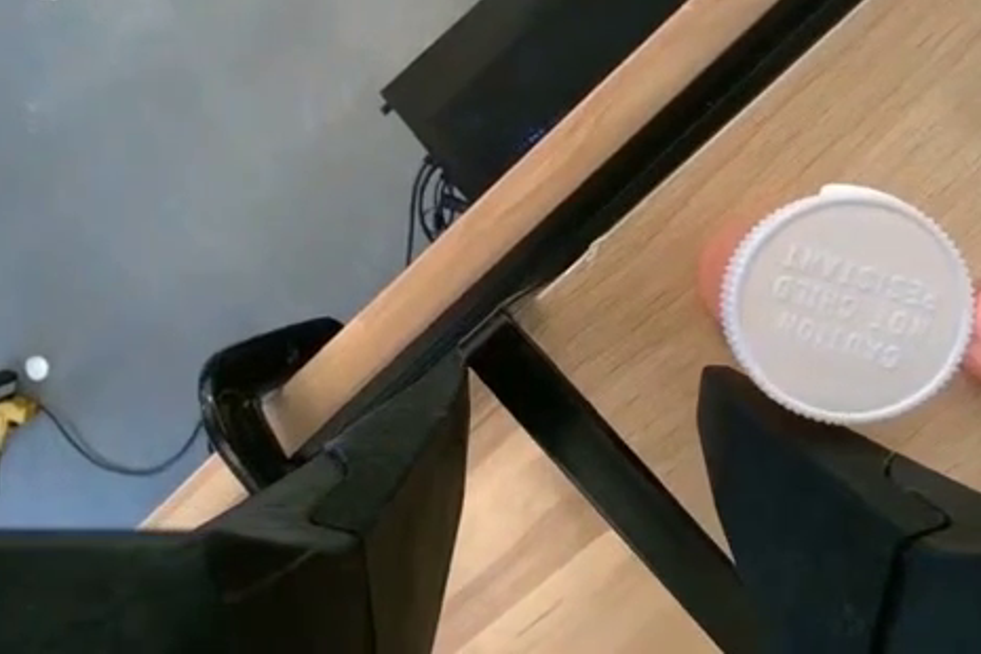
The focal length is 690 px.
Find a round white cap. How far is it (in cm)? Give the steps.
Location: (847, 283)
Opposite edges: (738, 362), (959, 251)
Size in the image = sqrt((959 - 738)**2 + (362 - 251)**2) = 247 px
Actual size ~ 2.6 cm
Distance from the camera = focal length * actual size / size in the image = 690 * 2.6 / 247 = 7.3 cm
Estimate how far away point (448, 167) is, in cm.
63.4
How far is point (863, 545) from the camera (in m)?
0.064
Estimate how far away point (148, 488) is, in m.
1.241
